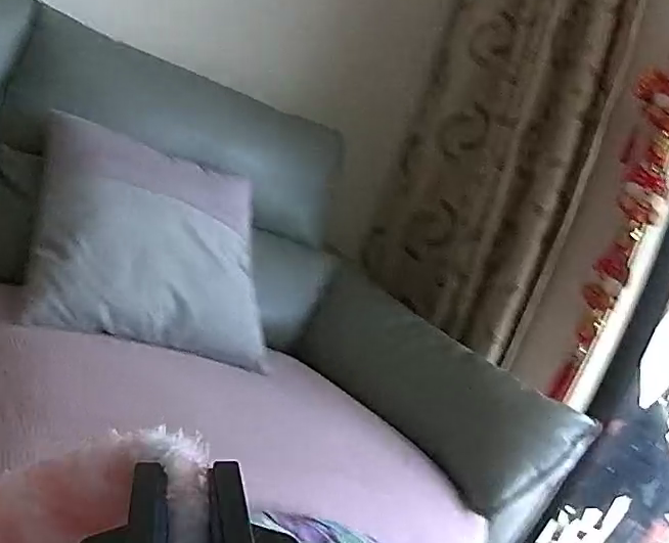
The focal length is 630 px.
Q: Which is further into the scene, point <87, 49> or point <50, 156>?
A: Point <87, 49>
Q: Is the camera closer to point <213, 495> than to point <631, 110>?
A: Yep
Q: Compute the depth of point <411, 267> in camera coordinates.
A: 177.4 centimetres
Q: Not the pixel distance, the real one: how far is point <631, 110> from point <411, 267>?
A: 75.5 centimetres
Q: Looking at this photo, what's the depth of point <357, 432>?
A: 94.4 centimetres
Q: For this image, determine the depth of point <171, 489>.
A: 10.7 centimetres
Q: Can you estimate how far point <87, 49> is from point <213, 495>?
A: 115.6 centimetres
